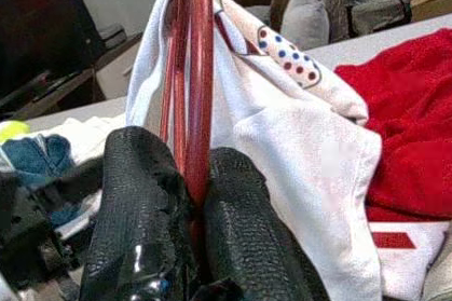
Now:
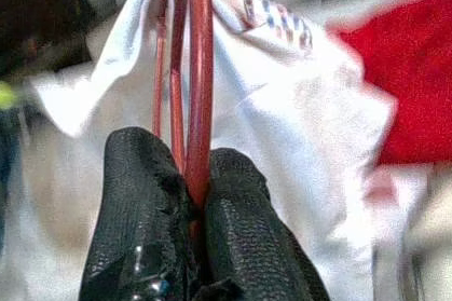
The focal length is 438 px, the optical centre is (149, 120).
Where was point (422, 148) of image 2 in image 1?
[435, 194]
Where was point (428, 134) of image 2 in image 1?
[441, 180]
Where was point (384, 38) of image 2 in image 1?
[392, 80]
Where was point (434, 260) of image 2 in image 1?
out of view
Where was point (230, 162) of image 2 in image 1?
on the gripper
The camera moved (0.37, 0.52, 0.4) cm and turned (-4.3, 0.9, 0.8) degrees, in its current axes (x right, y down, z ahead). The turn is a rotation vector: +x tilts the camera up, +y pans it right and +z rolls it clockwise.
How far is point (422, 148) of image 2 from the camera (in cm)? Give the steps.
Same point in image 1: (435, 194)
Lens distortion: small
With the camera's turn undone = (435, 194) rotated by (4.3, -0.9, -0.8) degrees = (423, 156)
Disparity in y = 156 - 148 = 8 px, too small to triangulate
Estimated depth: about 26.3 cm
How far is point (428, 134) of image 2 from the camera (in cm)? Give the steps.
Same point in image 1: (441, 180)
Lens distortion: small
With the camera's turn undone = (441, 180) rotated by (4.3, -0.9, -0.8) degrees = (430, 142)
Disparity in y = 142 - 134 = 8 px, too small to triangulate
Estimated depth: about 26.5 cm
